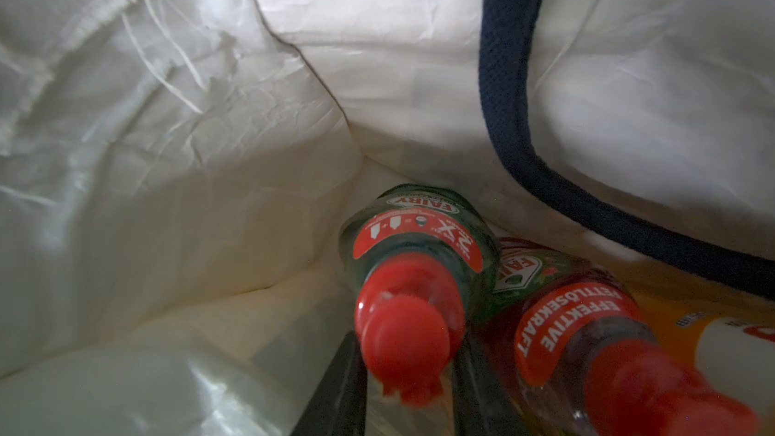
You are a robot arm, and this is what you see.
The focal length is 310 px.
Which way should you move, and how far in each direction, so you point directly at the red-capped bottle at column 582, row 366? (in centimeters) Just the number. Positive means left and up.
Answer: -5.6, -0.9
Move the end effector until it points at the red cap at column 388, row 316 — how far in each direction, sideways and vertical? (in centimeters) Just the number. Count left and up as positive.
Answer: 0.4, 2.6
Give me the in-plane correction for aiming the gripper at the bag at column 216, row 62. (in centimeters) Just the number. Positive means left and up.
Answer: 5.4, 7.5
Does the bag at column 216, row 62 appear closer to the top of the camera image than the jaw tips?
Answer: yes
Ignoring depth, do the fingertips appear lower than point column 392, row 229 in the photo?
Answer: yes
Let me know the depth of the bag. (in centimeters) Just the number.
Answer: 8.7
